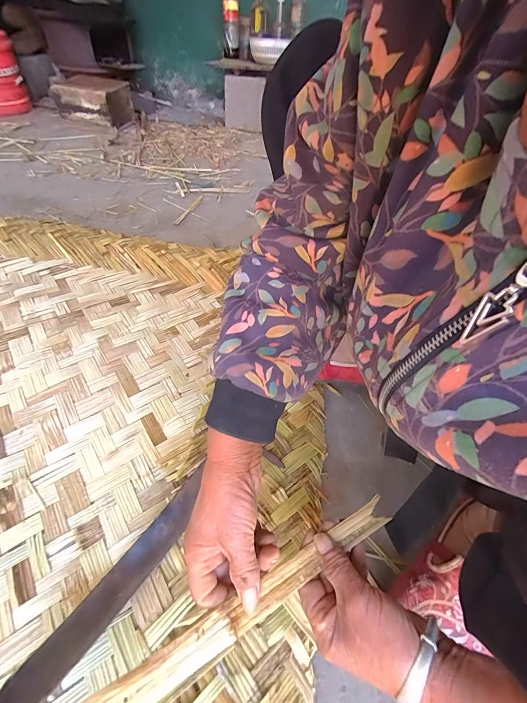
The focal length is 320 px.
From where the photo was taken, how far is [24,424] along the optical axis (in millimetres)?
453

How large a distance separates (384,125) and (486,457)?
17.1cm

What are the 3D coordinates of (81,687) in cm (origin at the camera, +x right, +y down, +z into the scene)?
(-16.2, 30.0, 28.3)

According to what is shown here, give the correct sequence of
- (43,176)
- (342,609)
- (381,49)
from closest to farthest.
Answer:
(381,49) < (342,609) < (43,176)

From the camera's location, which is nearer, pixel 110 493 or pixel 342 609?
pixel 342 609

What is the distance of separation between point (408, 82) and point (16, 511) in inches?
21.02

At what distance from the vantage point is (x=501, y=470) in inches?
4.41

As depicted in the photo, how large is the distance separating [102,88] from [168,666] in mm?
1648

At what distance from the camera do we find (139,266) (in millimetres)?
718

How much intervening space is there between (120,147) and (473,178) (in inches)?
56.76

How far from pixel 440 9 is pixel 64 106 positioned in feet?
5.38

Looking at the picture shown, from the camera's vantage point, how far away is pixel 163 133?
1306 millimetres

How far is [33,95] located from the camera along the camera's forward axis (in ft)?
4.72

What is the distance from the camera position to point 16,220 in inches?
31.48

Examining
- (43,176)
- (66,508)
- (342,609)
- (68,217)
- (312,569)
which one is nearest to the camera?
(342,609)

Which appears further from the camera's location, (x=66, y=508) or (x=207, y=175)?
(x=207, y=175)

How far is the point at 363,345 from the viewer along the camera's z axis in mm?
226

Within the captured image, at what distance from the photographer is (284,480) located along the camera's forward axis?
0.41m

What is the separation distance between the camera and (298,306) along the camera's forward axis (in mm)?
278

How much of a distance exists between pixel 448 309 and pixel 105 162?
1.36 meters

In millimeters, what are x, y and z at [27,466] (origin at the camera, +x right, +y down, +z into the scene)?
(-308, 150, 414)

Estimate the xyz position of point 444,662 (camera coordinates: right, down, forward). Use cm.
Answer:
(12.1, 20.8, 21.2)

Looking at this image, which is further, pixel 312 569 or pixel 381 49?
pixel 312 569
